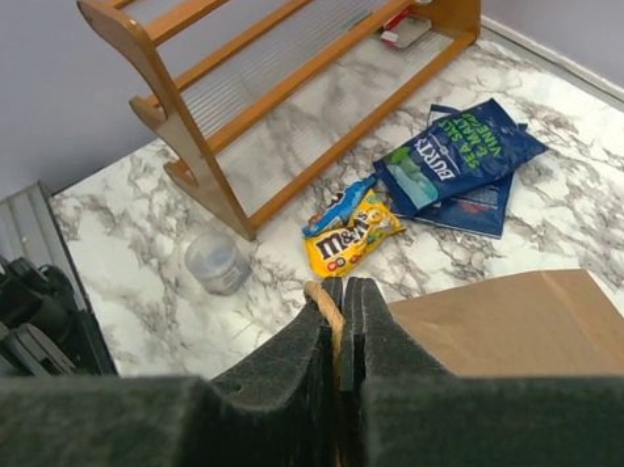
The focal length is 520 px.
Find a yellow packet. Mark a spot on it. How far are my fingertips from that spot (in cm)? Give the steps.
Where the fingertips would meet: at (346, 285), depth ≈ 14.9 cm
Yellow packet: at (336, 251), depth ≈ 59.2 cm
Ahead = object depth − fingertip depth = 59.2 − 14.9 = 44.3 cm
Right of the fingertips ≈ -3.1 cm
Down from the fingertips ≈ 1.6 cm
Total distance = √(ahead² + right² + down²) = √(44.3² + (-3.1)² + 1.6²) = 44.4 cm
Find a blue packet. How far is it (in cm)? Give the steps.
Position in the image: (474, 147)
Opposite edges: (385, 184), (519, 129)
Apparent size = √((519 − 385)² + (184 − 129)²) = 145 px
True size ≈ 17.8 cm
Depth = focal length × true size / apparent size = 520 × 17.8 / 145 = 63.8 cm
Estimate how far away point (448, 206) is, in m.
0.62
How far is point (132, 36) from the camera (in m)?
0.42
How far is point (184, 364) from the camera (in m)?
0.56
